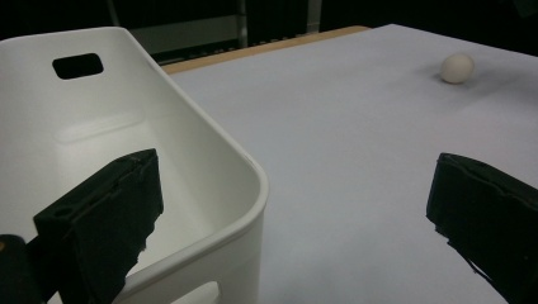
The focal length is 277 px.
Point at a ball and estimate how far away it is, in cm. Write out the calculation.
Pixel: (457, 68)
Edge pixels: (456, 53), (456, 84)
Size in the image = 84 - 53 = 31 px
True size ~ 4.1 cm
Distance from the camera = focal length * true size / size in the image = 277 * 4.1 / 31 = 36.6 cm
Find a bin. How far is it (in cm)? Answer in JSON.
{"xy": [76, 146], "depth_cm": 26.7}
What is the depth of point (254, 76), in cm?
41.2
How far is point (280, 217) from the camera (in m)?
0.204
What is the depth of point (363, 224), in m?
0.199
